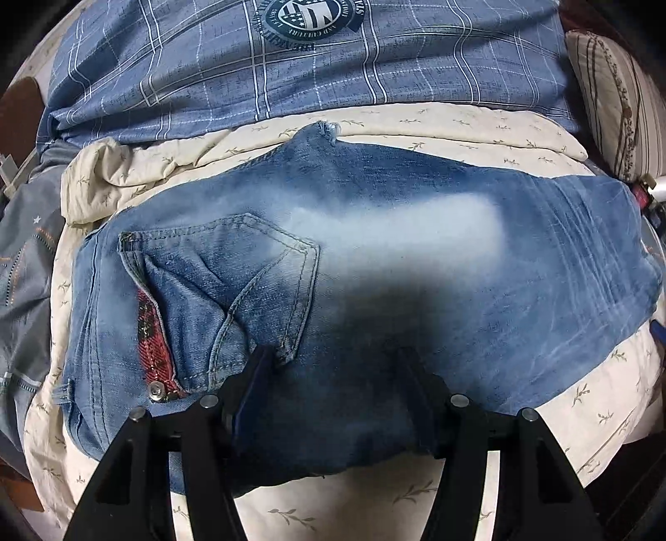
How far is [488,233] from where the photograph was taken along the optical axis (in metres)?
0.148

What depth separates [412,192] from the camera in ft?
0.532

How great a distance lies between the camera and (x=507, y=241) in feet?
0.476

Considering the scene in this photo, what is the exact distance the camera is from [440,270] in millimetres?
138

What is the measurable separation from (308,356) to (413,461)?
0.080m

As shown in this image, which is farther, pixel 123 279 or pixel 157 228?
pixel 157 228

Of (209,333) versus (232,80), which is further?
(232,80)

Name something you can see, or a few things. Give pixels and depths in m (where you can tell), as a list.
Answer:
- striped pillow (616, 104)
- back pocket (232, 291): 0.129 m
- cream leaf-print cover (417, 491): 0.097 m
- blue plaid duvet (290, 61)

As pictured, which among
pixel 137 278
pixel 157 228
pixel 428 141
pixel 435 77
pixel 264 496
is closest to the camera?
pixel 264 496

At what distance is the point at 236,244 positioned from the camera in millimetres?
146

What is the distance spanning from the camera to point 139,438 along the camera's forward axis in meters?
0.050

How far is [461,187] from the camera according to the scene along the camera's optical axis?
0.164 metres

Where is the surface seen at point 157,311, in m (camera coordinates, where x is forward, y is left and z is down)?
(0.112, 0.093, 0.014)

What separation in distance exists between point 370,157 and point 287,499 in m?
0.228

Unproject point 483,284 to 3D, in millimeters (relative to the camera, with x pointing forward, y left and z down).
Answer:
(133, -90, -1)

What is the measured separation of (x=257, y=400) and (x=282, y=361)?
0.108 feet

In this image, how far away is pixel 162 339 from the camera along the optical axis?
0.107 m

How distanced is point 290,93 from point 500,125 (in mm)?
292
